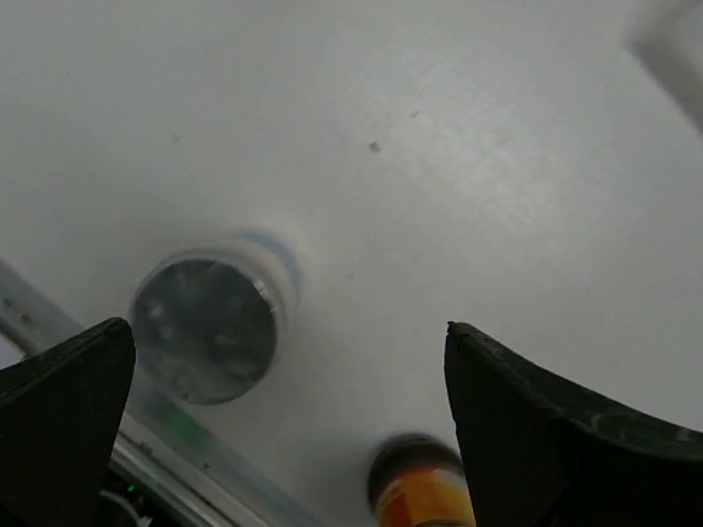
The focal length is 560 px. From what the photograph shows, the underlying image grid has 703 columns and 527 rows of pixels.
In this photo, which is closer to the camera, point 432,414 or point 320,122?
point 320,122

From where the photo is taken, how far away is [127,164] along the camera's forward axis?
13.29 inches

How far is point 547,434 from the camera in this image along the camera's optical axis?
0.086 metres

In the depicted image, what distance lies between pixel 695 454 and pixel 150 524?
0.377 meters

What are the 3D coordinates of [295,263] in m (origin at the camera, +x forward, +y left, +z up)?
(0.348, 0.035, 0.000)

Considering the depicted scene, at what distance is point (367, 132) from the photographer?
0.340m

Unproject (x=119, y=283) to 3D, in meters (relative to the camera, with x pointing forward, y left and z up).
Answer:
(0.347, 0.148, -0.013)

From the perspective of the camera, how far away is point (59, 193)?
338 millimetres

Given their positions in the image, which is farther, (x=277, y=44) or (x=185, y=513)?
(x=185, y=513)

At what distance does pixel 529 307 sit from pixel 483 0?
185 millimetres

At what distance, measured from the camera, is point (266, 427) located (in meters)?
0.361

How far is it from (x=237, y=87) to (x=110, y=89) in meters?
0.078

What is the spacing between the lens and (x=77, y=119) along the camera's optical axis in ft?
1.093

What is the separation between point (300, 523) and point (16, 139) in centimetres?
30.9

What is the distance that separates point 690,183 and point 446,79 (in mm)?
159

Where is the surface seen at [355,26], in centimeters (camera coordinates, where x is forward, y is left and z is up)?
(33.2, -0.2, 14.0)

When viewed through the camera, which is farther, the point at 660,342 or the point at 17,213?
the point at 660,342

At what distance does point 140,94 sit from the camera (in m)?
0.333

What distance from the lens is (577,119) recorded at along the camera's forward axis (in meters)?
0.343

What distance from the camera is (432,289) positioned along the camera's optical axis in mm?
353

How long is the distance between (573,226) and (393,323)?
0.406 feet
